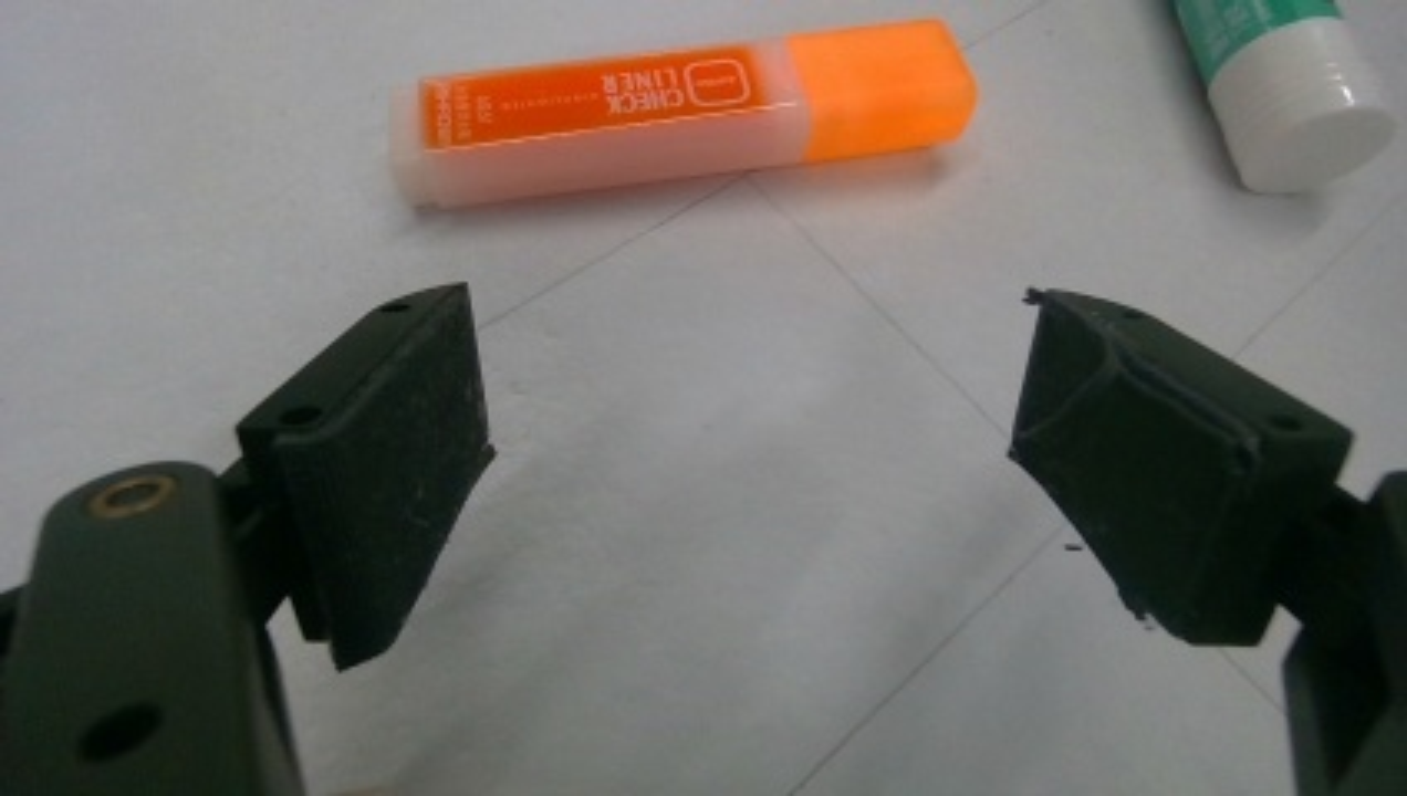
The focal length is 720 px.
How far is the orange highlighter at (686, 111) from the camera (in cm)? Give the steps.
Real size ~ 11.3 cm
Endpoints: (393, 148), (970, 76)
Size in pixels = sqrt((970 - 393)**2 + (148 - 76)**2) = 581 px
Depth = focal length * real size / size in pixels = 720 * 11.3 / 581 = 14.0 cm
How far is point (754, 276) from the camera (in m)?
0.143
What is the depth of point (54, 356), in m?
0.124
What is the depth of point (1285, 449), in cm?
6.4
